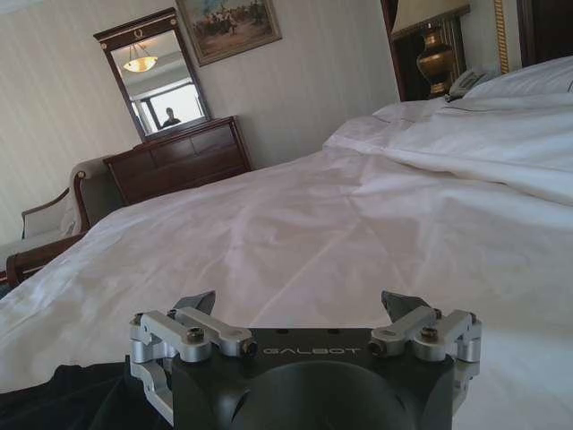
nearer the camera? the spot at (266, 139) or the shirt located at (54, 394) the shirt located at (54, 394)
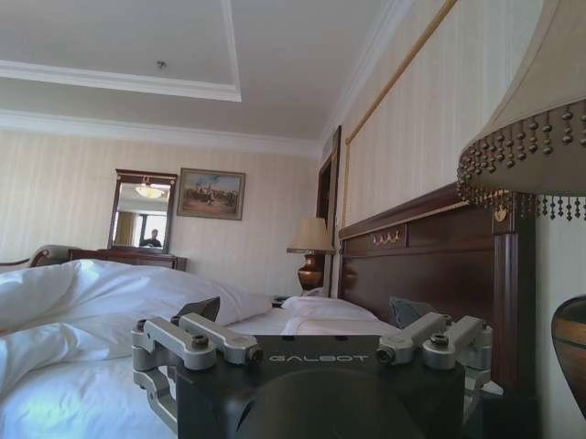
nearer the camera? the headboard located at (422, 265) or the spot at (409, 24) the headboard located at (422, 265)
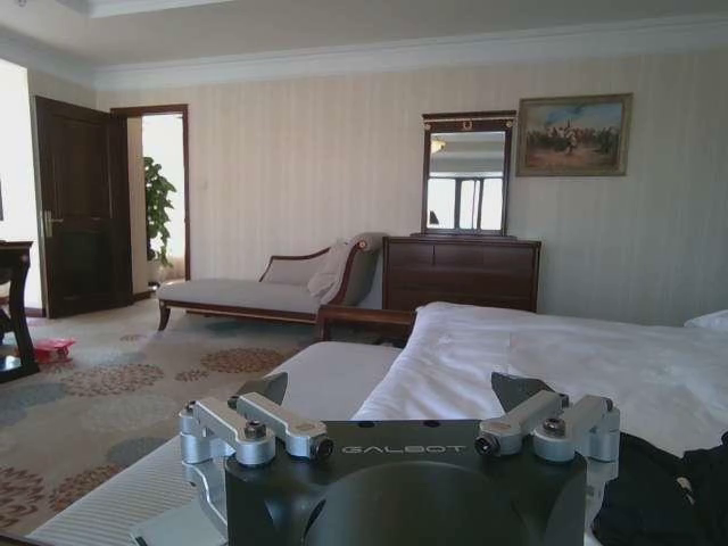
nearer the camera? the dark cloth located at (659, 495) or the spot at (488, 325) the dark cloth located at (659, 495)
